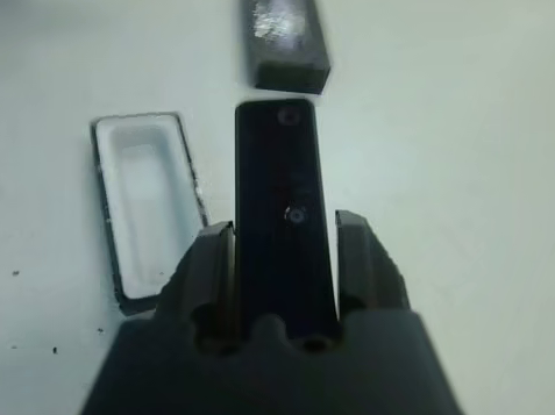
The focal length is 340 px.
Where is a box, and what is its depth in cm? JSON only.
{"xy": [143, 201], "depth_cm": 19.4}
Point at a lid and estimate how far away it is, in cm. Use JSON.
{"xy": [285, 22], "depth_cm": 24.8}
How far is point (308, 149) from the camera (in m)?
0.108
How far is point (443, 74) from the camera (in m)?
0.308
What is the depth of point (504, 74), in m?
0.329
